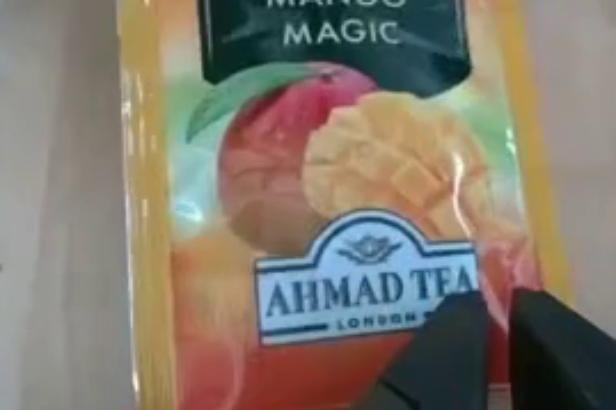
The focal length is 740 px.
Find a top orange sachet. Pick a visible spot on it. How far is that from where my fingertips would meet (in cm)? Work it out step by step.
Where the fingertips would meet: at (490, 308), depth: about 11.0 cm
Top orange sachet: at (335, 163), depth: about 10.0 cm
Ahead = object depth - fingertip depth = 10.0 - 11.0 = -1.0 cm
Right of the fingertips: about -2.2 cm
Down from the fingertips: about -2.1 cm
Total distance = sqrt(ahead^2 + right^2 + down^2) = sqrt((-1.0)^2 + (-2.2)^2 + (-2.1)^2) = 3.2 cm
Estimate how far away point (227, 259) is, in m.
0.095
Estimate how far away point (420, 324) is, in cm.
9.7
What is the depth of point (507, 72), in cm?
11.1
